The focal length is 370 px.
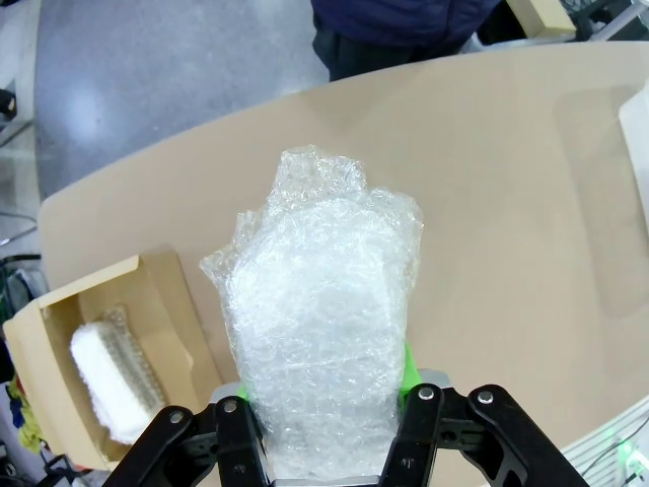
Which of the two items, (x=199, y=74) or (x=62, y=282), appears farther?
(x=199, y=74)

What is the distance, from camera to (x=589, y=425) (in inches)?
16.75

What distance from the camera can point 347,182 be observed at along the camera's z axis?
0.477ft

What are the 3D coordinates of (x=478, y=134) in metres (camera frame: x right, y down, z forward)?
(0.190, -0.145, 0.422)

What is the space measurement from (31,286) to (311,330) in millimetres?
1741

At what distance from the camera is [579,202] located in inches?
16.49

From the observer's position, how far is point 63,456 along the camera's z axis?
4.222 feet

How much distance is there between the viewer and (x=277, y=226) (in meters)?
0.103

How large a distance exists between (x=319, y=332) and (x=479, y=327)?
15.21 inches

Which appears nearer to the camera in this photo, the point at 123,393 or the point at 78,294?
the point at 123,393

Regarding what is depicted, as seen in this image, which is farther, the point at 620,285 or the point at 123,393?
the point at 620,285

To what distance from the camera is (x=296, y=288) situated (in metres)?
0.100

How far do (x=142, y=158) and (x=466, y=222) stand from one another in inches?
16.71

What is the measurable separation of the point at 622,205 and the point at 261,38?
1.418m

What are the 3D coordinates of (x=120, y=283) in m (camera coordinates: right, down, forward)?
(-0.277, 0.045, 0.439)

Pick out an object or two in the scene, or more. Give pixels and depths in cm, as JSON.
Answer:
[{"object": "cardboard box", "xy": [61, 407], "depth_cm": 37.6}]

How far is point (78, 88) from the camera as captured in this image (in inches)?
53.77

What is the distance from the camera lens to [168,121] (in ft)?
4.414
